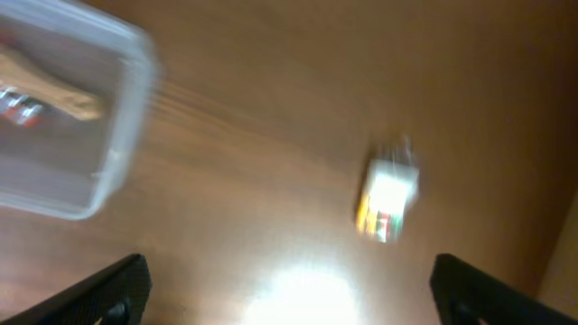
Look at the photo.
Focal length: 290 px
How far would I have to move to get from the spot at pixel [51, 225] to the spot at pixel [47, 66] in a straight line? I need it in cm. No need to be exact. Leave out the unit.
19
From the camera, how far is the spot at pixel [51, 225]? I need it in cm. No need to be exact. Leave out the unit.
36
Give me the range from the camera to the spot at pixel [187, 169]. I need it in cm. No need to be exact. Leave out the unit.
38
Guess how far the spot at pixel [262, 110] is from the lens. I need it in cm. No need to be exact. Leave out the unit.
39
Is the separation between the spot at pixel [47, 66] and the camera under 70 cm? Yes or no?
Yes.
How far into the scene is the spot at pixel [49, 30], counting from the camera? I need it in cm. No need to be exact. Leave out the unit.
33
